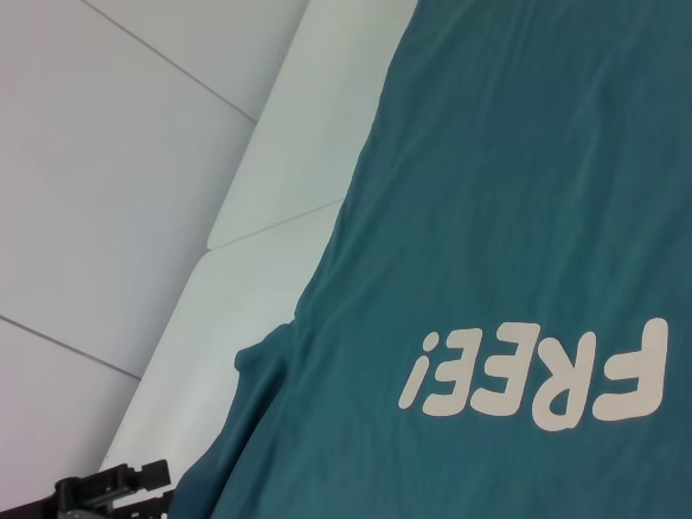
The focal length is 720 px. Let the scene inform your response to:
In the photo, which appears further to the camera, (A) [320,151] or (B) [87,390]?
(B) [87,390]

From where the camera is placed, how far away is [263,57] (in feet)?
3.288

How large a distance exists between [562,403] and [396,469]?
11.5cm

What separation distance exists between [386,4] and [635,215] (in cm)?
52.0

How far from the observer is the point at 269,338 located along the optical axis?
0.614 meters

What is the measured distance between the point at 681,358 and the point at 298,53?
2.550ft

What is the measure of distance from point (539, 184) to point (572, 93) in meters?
0.066

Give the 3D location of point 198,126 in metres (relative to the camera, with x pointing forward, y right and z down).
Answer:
(0.944, -0.192, -0.173)

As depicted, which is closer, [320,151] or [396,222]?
[396,222]

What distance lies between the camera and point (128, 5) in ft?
2.954

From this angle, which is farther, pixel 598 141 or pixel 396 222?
pixel 396 222

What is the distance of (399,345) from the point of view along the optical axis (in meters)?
0.463

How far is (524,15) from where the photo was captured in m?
0.540

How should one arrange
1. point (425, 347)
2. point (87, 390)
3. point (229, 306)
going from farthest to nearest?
point (87, 390), point (229, 306), point (425, 347)

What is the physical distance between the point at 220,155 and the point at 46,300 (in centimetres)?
28.4

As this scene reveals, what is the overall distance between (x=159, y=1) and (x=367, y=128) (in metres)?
0.406

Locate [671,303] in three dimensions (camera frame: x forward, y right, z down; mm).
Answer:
(318, 144, 20)

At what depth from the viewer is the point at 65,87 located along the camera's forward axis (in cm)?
85.3

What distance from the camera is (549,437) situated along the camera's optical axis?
33.5 centimetres

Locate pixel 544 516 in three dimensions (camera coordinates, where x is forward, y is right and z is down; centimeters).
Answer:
(31.7, 8.8, 11.4)

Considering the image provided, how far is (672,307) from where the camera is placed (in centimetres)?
31.6

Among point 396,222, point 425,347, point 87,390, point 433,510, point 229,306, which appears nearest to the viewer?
point 433,510

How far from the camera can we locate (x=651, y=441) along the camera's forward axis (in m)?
0.294
